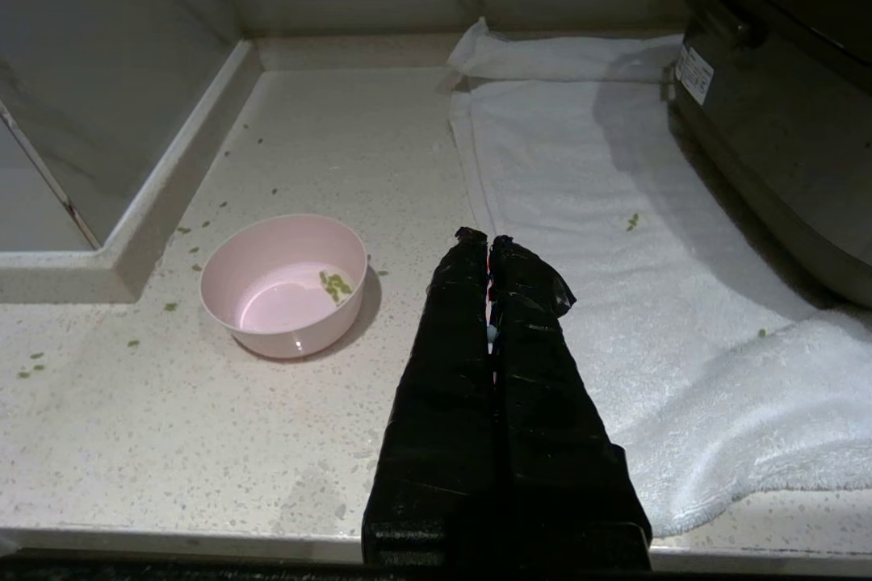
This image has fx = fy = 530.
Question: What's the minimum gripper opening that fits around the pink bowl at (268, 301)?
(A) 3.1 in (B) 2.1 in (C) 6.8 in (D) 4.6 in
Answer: (D) 4.6 in

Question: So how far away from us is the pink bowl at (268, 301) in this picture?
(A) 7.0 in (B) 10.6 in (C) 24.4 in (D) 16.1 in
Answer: (D) 16.1 in

